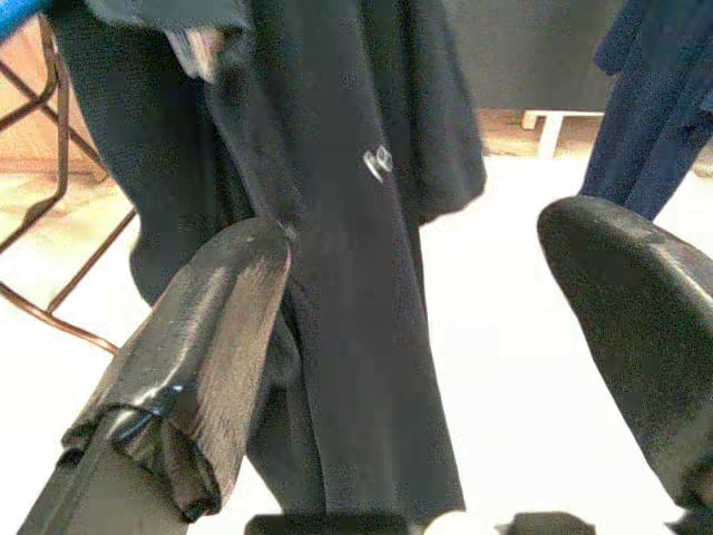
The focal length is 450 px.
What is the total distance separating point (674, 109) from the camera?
80.1cm

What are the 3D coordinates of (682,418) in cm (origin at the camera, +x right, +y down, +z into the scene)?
(4.7, 2.3, 6.4)

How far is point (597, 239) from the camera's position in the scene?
0.269 ft

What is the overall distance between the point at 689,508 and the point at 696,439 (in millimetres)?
13

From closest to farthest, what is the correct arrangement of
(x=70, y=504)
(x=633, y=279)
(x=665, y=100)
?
(x=70, y=504) < (x=633, y=279) < (x=665, y=100)

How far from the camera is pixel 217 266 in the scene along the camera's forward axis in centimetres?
7.2

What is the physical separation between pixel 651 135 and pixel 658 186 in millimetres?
100

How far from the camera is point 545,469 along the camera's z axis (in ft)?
2.505

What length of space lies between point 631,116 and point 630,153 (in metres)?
0.071

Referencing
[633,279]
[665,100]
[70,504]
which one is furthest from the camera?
[665,100]

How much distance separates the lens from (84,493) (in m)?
0.052

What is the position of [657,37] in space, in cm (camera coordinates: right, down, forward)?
(53.7, -40.4, 80.2)

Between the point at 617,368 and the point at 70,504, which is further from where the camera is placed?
the point at 617,368

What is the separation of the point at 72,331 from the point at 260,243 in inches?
36.86

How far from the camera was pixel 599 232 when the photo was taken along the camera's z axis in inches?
3.19

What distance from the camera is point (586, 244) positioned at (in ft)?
0.280

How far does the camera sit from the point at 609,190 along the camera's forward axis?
951 millimetres

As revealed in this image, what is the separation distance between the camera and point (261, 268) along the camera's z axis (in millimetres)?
78

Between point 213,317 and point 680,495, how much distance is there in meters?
0.073

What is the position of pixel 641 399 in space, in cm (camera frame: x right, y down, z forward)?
(4.6, 2.3, 7.2)

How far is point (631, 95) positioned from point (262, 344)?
1.015m

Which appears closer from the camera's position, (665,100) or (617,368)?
(617,368)

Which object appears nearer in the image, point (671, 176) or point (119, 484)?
point (119, 484)
